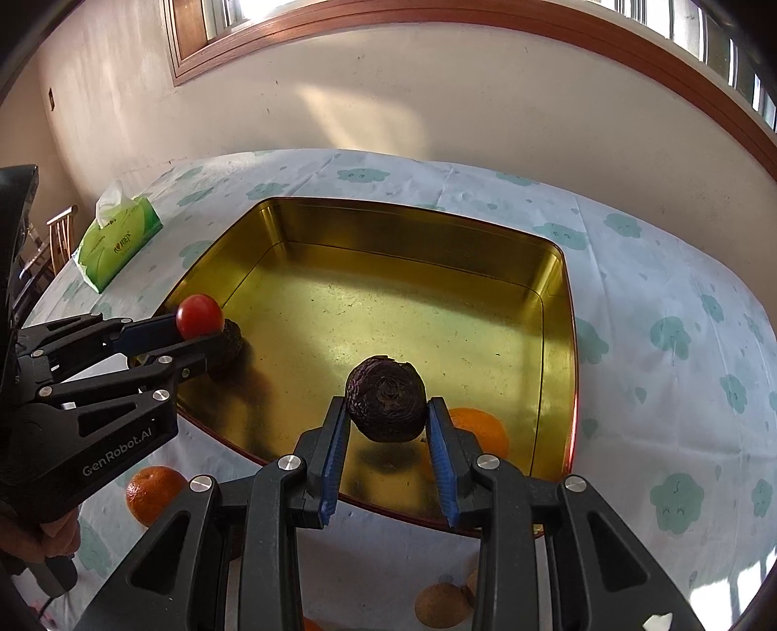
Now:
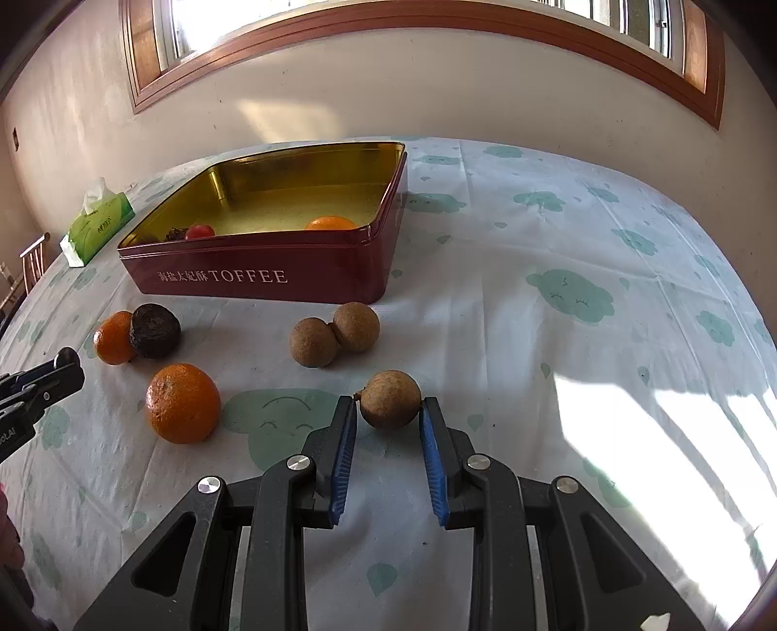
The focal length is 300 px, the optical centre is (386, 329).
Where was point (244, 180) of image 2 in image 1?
[307, 228]
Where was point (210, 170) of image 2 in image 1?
[262, 205]
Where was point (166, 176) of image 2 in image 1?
[206, 168]
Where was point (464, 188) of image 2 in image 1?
[603, 309]
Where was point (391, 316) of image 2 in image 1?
hidden
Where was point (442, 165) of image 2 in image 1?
[570, 249]
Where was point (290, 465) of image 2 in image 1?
on the gripper
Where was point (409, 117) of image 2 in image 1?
[509, 143]
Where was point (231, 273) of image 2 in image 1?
hidden
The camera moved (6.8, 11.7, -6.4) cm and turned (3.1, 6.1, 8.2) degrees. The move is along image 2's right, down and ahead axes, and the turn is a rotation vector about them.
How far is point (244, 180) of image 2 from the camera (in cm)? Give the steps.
Same point in image 1: (307, 228)
Lens distortion: too large to triangulate
Depth ≈ 29.5 cm
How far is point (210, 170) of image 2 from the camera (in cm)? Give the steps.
Same point in image 1: (262, 205)
Lens distortion: too large to triangulate
Depth ≈ 27.3 cm
